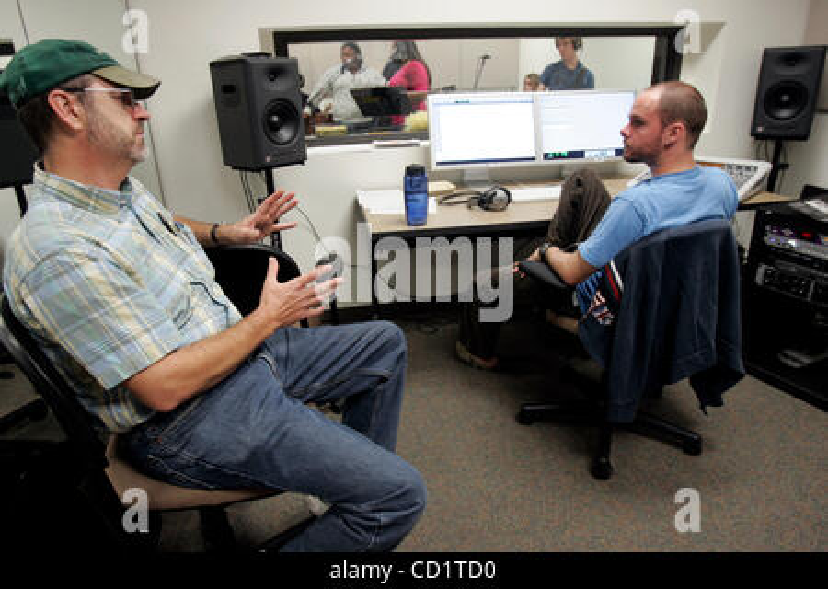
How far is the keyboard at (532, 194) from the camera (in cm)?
249.8
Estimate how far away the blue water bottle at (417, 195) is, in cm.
197.9
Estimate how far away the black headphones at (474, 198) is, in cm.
224.6
